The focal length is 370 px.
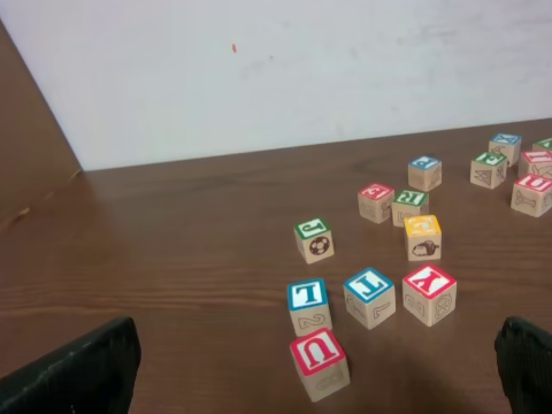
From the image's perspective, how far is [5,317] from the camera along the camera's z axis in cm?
40.6

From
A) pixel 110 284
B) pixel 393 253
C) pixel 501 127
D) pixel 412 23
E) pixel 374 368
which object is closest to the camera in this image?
pixel 374 368

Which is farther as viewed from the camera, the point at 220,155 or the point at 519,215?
the point at 220,155

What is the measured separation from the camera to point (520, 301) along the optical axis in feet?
0.893

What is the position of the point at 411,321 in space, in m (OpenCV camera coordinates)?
(0.106, 0.090, 0.283)

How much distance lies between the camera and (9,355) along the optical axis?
0.358 metres

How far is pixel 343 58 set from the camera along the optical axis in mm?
538

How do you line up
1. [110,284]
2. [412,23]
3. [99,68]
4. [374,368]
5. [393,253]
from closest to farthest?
[374,368] < [393,253] < [110,284] < [412,23] < [99,68]

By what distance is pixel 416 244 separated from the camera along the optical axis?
1.069 feet

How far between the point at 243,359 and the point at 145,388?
0.076 meters

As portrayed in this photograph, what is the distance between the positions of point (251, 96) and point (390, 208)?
12.37 inches

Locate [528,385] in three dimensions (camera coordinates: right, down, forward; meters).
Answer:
(0.053, 0.038, 0.073)

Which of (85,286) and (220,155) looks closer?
(85,286)

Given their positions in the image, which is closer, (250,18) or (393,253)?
(393,253)

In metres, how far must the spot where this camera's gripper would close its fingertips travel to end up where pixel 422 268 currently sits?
0.220

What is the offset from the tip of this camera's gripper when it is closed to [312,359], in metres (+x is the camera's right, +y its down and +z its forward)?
(0.015, 0.066, 0.148)

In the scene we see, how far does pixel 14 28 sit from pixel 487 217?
728 mm

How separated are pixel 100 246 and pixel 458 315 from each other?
41.8cm

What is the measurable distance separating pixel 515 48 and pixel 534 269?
0.352 meters

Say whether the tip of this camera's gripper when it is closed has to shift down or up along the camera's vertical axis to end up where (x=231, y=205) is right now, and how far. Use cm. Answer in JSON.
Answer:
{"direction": "up", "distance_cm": 3.6}

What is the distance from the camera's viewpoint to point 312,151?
0.596 meters

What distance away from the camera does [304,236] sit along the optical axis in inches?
14.12

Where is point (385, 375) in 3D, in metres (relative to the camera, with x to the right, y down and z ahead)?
(0.076, 0.117, 0.251)

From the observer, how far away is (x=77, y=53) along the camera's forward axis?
61.8cm

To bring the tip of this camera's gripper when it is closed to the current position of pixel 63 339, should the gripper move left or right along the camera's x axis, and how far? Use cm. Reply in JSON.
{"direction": "left", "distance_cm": 20.1}

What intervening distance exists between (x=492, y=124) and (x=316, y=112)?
274 mm

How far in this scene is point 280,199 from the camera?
1.604ft
